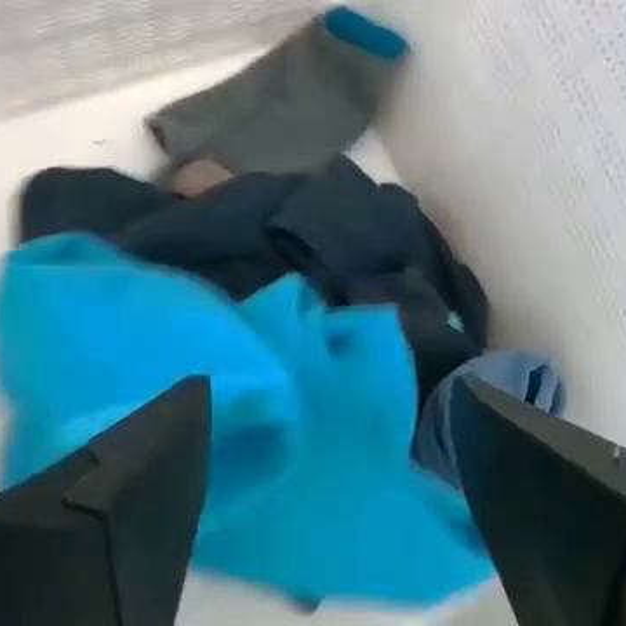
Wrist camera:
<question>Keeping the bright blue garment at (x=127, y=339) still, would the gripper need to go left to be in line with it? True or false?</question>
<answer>true</answer>
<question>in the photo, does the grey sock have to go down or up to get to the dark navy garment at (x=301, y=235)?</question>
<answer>down</answer>
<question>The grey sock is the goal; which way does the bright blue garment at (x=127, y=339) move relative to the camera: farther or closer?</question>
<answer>farther</answer>
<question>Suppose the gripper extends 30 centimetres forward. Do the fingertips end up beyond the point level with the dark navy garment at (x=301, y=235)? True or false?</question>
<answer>true</answer>
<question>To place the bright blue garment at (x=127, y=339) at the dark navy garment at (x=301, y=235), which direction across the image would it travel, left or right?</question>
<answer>right</answer>
